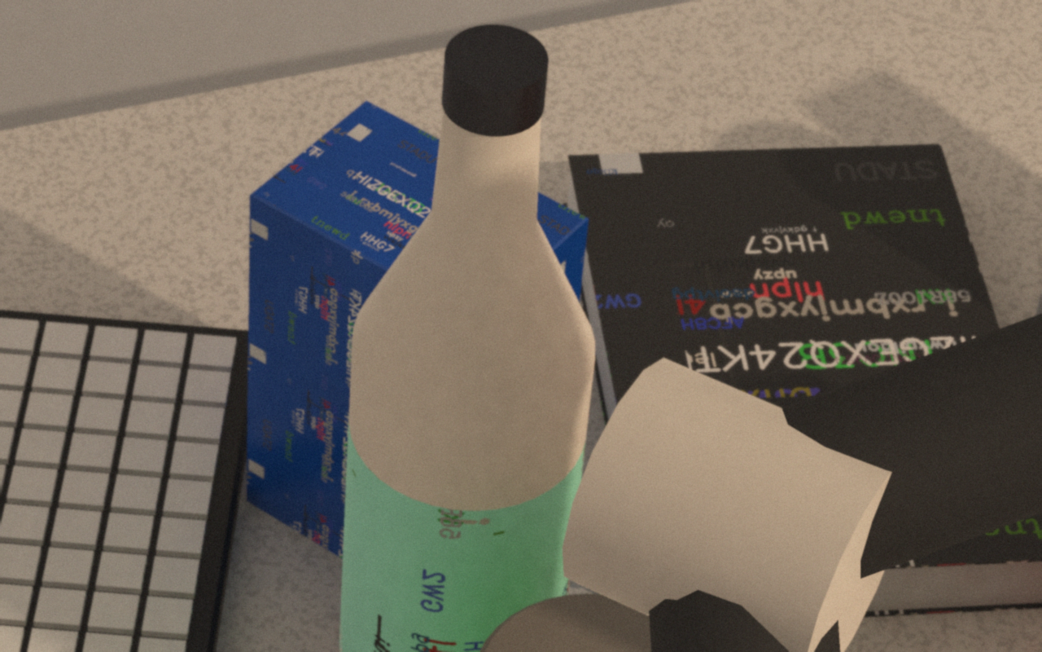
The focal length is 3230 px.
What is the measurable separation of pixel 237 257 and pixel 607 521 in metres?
0.590

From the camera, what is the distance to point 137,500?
46.40 inches

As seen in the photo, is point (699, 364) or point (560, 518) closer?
point (560, 518)

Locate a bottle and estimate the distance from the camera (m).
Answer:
(466, 383), 0.975 m

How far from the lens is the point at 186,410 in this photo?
3.977 feet

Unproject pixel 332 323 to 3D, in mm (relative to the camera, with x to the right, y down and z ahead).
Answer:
(-65, -1, 1109)

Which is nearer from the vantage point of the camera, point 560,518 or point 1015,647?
point 560,518

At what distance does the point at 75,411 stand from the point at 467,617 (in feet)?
0.773

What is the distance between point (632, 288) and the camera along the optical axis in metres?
1.261

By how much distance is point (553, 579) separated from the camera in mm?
1052

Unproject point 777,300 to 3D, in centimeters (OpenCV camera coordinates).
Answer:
(10.0, -1.0, 126.1)

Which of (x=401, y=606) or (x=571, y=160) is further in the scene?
(x=571, y=160)

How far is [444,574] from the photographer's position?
1.027 meters

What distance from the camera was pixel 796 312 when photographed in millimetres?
1257

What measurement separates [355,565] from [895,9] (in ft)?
1.628

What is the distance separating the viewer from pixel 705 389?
2.430 ft

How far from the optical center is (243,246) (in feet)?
4.275

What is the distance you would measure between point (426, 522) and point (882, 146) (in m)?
0.390
